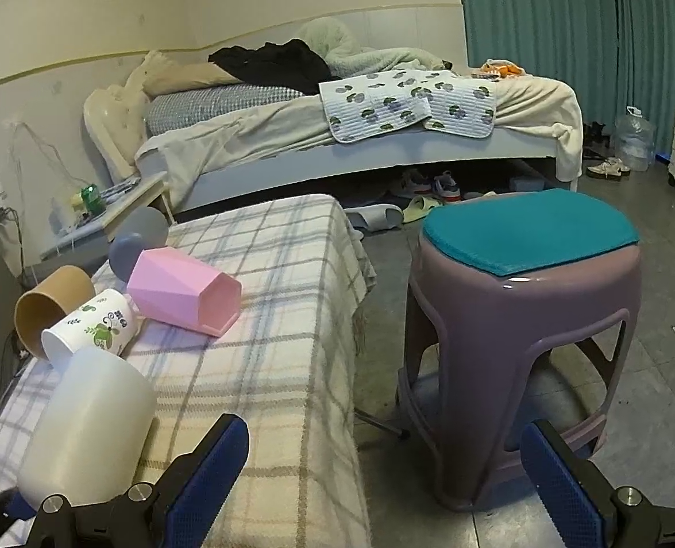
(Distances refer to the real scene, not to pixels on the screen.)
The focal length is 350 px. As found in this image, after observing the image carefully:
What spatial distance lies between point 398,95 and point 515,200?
0.959 meters

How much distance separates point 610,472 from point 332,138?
1.400 m

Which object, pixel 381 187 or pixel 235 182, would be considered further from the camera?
pixel 381 187

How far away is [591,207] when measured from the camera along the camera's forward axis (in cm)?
43.3

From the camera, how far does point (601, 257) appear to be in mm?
342

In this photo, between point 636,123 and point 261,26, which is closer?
point 636,123

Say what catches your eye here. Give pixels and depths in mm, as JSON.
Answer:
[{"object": "bed", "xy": [290, 169], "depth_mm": 1405}, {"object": "teal cushion", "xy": [532, 229], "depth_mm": 404}]

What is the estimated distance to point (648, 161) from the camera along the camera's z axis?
1.750m

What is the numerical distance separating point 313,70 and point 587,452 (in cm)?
174.3

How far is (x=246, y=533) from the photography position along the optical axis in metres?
0.137

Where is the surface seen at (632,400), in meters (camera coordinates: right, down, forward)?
(0.700, 0.282, 0.588)

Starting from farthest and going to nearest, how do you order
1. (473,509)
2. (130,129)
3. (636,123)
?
(636,123) > (130,129) > (473,509)

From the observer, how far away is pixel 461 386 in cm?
41.8

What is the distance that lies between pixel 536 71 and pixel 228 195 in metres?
2.684

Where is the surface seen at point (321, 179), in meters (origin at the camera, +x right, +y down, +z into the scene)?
(-0.089, -0.481, 1.766)

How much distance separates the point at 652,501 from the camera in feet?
1.241

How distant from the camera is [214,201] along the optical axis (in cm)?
149.1

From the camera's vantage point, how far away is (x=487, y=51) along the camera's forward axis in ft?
7.572
